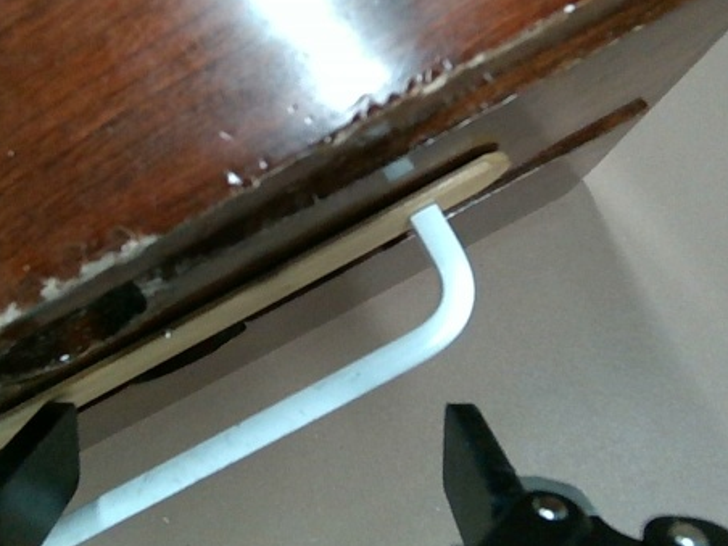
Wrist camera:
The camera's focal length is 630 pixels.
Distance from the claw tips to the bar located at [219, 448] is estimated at 1.0 inches.
